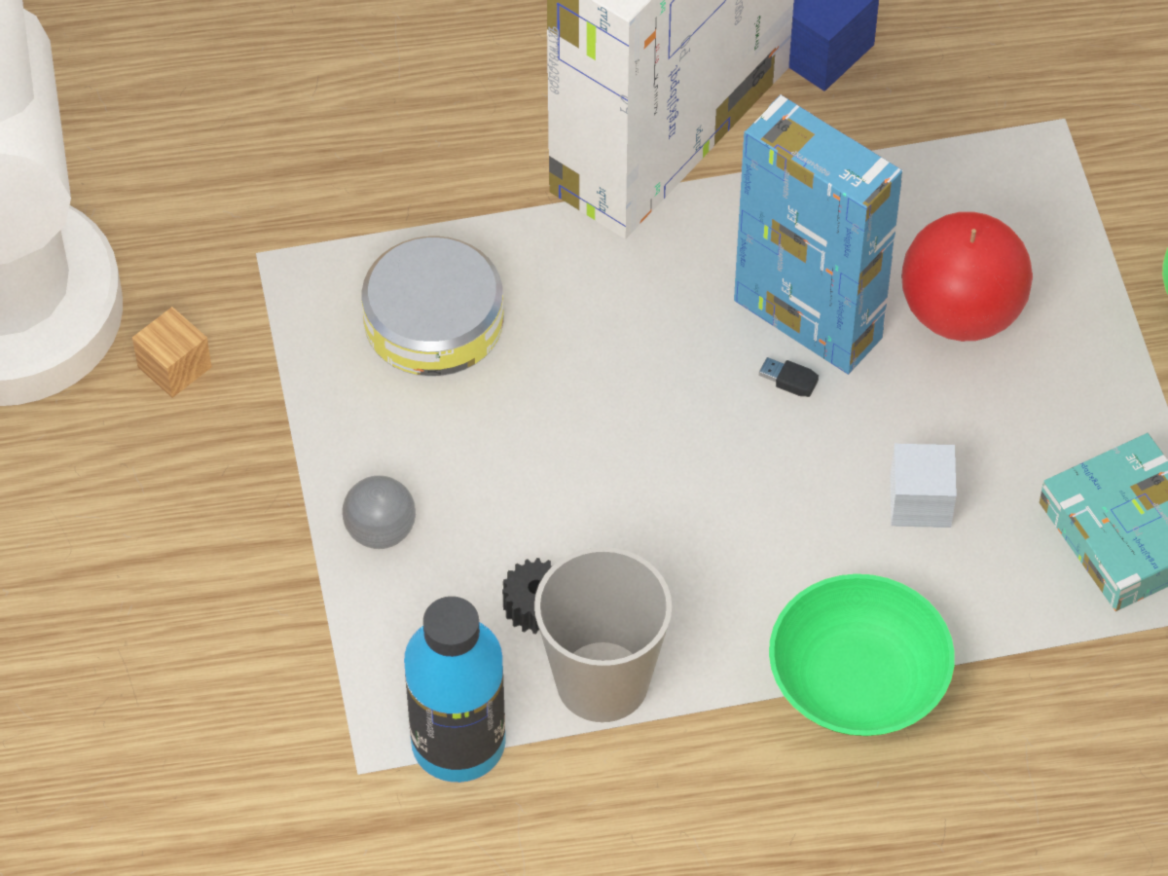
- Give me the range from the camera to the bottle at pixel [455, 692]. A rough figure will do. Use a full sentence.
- The estimated depth of the bottle at pixel [455, 692] from the camera is 1.9 m.
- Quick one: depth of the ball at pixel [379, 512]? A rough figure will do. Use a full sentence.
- The distance from the camera to the ball at pixel [379, 512] is 2.1 m.
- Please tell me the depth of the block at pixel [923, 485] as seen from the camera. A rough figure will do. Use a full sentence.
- The distance between the lens and the block at pixel [923, 485] is 2.1 m.
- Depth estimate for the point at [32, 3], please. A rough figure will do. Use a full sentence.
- The distance between the camera and the point at [32, 3] comes out to 2.3 m.
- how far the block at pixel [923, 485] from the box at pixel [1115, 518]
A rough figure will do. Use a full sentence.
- A string stretched from the block at pixel [923, 485] to the box at pixel [1115, 518] would measure 0.1 m.
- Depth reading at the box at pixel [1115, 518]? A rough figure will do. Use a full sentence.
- From the viewpoint of this photo, the box at pixel [1115, 518] is 2.1 m away.
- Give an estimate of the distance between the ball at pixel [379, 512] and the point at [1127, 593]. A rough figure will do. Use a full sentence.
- The Euclidean distance from the ball at pixel [379, 512] to the point at [1127, 593] measures 0.4 m.
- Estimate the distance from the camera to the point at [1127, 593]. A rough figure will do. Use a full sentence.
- Looking through the camera, the point at [1127, 593] is about 2.1 m away.
